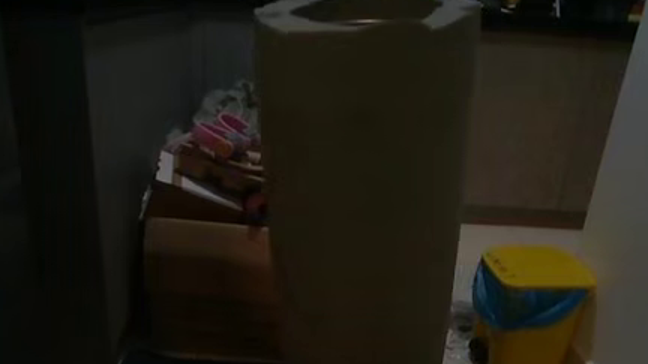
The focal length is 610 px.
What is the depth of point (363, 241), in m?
0.068
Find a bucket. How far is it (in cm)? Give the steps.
Pixel: (530, 288)
Edges: (472, 289), (574, 330)
Apparent span = √((574 − 472)² + (330 − 289)²) = 110 px
True span ≈ 23.0 cm
Distance from the camera = focal length × true span / apparent span = 610 × 23.0 / 110 = 127.5 cm
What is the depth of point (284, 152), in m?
0.067
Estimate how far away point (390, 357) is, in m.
0.077
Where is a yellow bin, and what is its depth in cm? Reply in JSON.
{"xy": [513, 264], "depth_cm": 132.6}
